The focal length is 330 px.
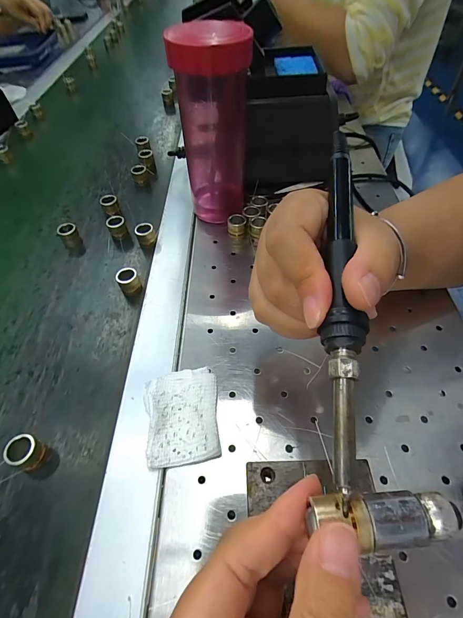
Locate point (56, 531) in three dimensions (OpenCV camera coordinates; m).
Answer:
(-0.109, 0.139, 0.207)

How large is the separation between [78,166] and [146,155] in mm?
122

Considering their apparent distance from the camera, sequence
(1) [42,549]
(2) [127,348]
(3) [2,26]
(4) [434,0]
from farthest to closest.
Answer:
(3) [2,26], (4) [434,0], (2) [127,348], (1) [42,549]

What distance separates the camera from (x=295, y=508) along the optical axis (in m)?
0.133

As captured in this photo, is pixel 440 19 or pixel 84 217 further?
pixel 440 19

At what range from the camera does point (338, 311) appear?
0.144 metres

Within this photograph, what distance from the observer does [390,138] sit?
2.735ft

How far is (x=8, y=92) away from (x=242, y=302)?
0.744m

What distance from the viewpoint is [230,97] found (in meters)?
0.302

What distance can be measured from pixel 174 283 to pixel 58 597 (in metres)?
0.235

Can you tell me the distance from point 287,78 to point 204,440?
358 mm

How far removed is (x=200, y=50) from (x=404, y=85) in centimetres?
74.6

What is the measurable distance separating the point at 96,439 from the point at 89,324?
0.356 ft

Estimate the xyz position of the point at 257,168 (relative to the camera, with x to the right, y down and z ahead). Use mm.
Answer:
(30, -168, 396)

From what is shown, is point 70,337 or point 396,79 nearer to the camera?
point 70,337

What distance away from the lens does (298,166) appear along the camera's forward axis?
0.403 m

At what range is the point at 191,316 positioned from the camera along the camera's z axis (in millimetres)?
300

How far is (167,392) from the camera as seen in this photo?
0.811ft

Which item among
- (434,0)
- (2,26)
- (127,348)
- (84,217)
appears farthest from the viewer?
(2,26)

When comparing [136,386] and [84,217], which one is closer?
[136,386]

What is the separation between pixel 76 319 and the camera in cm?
30.8

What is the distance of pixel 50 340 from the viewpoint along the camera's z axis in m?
0.293

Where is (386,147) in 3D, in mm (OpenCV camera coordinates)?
(396, -412, 848)
